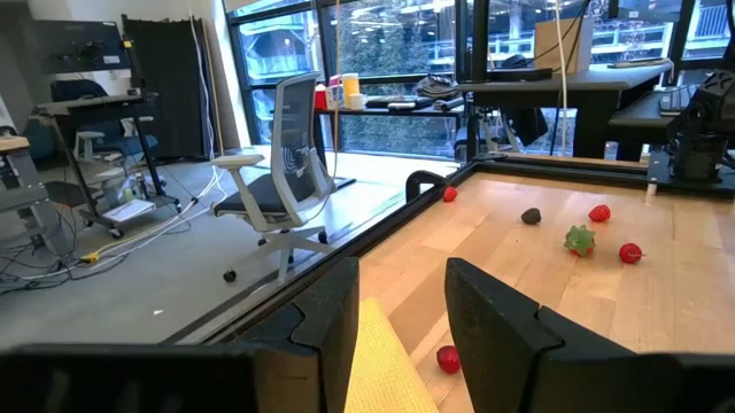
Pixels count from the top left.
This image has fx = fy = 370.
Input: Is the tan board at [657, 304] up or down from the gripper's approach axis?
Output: For pointing at the tan board at [657, 304], the required vertical shift in the gripper's own frame is down.
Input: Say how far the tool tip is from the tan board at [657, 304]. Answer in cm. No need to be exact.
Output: Distance is 39 centimeters.
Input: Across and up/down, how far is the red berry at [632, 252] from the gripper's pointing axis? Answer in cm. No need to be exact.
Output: To center the red berry at [632, 252] on the tool axis, the gripper moves 30 centimeters to the right and 14 centimeters down.
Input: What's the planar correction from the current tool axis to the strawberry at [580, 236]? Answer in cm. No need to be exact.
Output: Shift 25 centimeters to the right and 13 centimeters down.
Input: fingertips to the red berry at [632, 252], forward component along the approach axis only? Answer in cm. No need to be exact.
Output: About 30 centimeters, forward only.
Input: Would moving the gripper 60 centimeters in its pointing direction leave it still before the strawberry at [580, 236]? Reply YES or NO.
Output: NO
